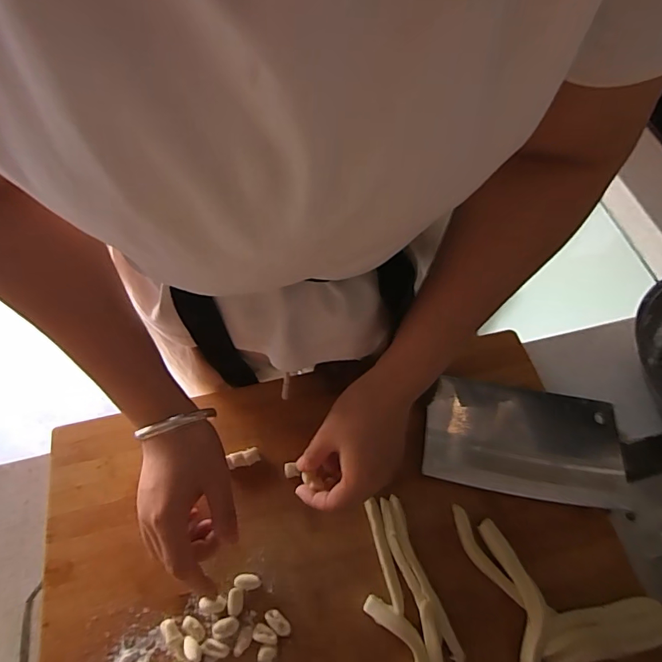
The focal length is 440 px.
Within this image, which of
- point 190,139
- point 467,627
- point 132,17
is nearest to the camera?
point 132,17

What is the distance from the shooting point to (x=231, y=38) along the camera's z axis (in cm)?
12.6

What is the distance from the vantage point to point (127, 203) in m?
0.178

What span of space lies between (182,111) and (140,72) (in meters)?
0.016

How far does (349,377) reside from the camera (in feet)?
1.362

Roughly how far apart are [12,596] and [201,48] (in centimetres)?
46.2

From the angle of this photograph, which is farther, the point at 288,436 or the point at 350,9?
the point at 288,436

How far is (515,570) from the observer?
1.180 feet

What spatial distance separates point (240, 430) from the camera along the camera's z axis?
42.8cm

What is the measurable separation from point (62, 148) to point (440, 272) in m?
0.238

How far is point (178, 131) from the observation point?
15.3cm

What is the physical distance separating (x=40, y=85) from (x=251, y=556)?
359mm

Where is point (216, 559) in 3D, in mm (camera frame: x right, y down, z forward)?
(-96, 191, 370)

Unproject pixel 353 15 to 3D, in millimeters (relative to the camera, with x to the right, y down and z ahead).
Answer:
(6, -91, 127)

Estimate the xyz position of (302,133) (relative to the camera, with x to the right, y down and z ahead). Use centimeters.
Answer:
(-1.0, -6.7, 15.1)

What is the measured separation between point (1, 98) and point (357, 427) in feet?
0.879

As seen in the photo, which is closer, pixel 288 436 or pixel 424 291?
pixel 424 291

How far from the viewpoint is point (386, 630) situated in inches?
13.75

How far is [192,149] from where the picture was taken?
0.521 ft

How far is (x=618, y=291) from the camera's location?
632 millimetres

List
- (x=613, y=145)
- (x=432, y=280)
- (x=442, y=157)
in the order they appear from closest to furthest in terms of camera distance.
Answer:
(x=442, y=157), (x=613, y=145), (x=432, y=280)

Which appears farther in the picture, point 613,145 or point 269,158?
point 613,145

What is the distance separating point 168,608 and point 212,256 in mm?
303
